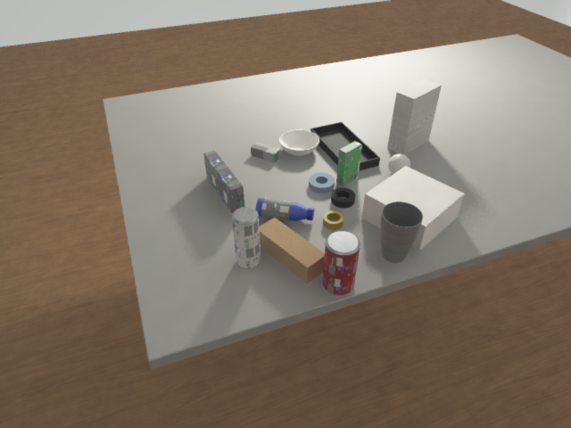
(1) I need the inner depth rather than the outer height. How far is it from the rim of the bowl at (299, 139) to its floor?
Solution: 1.4 in
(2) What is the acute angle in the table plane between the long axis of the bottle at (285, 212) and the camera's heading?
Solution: 77°
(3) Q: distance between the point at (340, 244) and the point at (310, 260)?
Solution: 3.7 in
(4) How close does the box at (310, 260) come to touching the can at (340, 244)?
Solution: 0.5 in
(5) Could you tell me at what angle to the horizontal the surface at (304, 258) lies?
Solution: 1°
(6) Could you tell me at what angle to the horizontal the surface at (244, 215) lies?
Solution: 0°
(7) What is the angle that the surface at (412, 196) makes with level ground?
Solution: 0°
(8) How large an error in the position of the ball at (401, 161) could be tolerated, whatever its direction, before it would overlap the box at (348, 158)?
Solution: 3.3 in
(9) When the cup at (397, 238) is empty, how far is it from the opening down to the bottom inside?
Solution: 4.2 in
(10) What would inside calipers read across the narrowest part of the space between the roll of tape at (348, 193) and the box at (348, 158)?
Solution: 1.1 in
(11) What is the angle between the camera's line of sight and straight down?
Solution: 50°
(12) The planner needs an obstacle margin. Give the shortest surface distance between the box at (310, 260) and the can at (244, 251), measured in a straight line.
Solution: 0.8 in
